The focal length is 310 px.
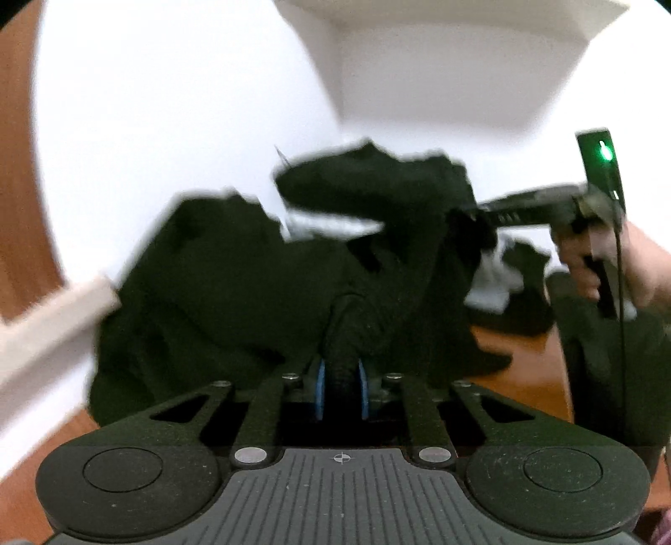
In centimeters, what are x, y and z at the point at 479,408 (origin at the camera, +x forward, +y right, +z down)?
(7.5, 3.7, 3.3)

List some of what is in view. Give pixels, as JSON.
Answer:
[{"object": "black garment", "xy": [235, 285]}]

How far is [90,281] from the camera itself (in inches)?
8.46

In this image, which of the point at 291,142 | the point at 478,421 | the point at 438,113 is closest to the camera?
the point at 478,421

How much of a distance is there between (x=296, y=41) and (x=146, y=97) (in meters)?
0.315

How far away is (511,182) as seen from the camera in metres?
0.546

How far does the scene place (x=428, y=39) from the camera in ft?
1.551

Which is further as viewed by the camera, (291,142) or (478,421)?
(291,142)

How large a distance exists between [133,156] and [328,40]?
472 mm

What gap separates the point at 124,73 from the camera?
0.200 meters

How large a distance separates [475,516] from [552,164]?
664 mm

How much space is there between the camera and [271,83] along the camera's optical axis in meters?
0.396

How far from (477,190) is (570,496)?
642 mm

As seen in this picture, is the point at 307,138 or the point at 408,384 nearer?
the point at 408,384

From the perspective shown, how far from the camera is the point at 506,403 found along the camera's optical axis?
7.8 cm

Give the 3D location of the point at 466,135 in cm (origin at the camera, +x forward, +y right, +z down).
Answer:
(54.6, 25.0, -30.4)

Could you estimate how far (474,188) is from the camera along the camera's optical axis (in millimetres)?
586

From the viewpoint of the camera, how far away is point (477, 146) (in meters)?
0.547
